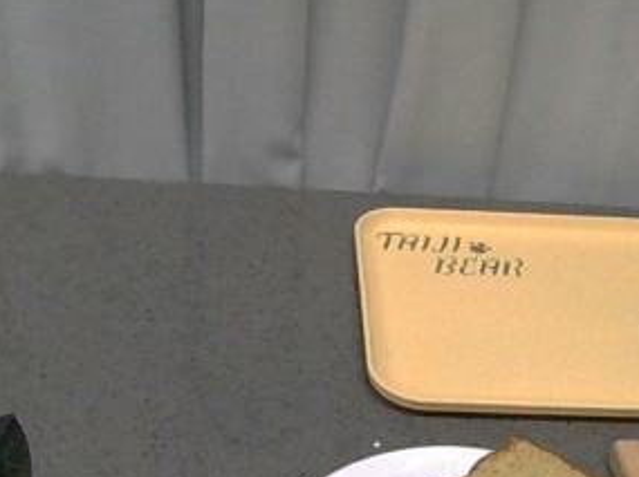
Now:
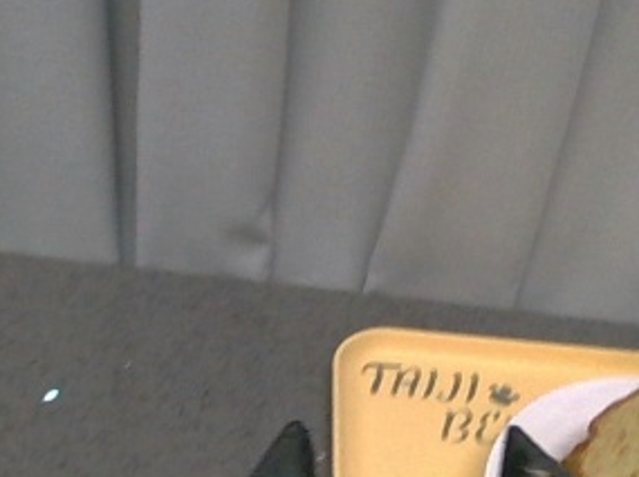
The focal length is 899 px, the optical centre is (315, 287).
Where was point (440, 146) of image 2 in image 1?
[422, 71]
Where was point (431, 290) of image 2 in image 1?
[424, 185]
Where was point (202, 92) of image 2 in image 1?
[249, 44]
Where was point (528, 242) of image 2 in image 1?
[492, 143]
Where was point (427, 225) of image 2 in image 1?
[417, 133]
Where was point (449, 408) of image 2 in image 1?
[440, 256]
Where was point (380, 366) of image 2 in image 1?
[388, 233]
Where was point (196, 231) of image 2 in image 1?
[247, 151]
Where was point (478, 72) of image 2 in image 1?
[445, 14]
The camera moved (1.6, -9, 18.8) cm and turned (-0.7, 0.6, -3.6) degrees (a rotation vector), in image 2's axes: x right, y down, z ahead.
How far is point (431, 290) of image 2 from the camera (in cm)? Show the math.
Match in image 1: (424, 185)
Lens distortion: small
Without the rotation = (424, 185) rotated by (0.7, -0.6, 3.6) degrees = (421, 181)
Shift in y = 181 - 290 = -109 px
Pixels from centre = 181 - 287 = -106 px
Depth = (focal length * move down - pixels from centre * move ahead) / shift = (899 * (-9) - (-106) * 18.8) / (-109) = (-8091 - (-1992.8)) / (-109) = -6098.2 / (-109) = 55.9 cm
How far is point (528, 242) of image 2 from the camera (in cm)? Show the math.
Match in image 1: (492, 143)
Lens distortion: small
Without the rotation = (492, 143) rotated by (0.7, -0.6, 3.6) degrees = (492, 143)
Shift in y = 143 - 242 = -99 px
Pixels from centre = 143 - 287 = -144 px
Depth = (focal length * move down - pixels from centre * move ahead) / shift = (899 * (-9) - (-144) * 18.8) / (-99) = (-8091 - (-2707.2)) / (-99) = -5383.8 / (-99) = 54.4 cm
